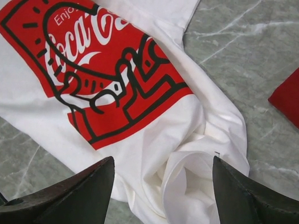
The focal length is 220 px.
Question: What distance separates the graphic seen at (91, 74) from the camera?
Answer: 31.4 cm.

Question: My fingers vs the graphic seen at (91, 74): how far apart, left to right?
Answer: Left by 10.7 cm.

